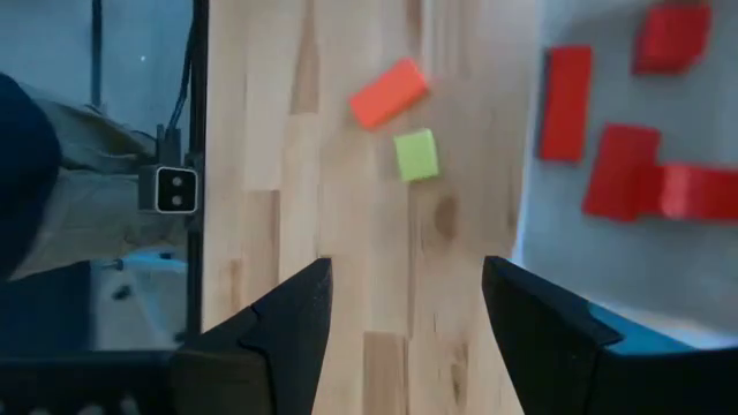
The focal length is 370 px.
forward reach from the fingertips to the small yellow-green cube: 18.9 cm
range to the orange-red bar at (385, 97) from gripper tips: 21.5 cm
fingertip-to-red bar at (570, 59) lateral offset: 11.7 cm to the right
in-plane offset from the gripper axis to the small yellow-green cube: 1.8 cm to the right and 0.2 cm up
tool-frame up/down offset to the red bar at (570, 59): 6.2 cm up
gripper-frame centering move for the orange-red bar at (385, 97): 0.3 cm to the left and 3.5 cm up
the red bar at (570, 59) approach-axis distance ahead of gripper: 16.7 cm
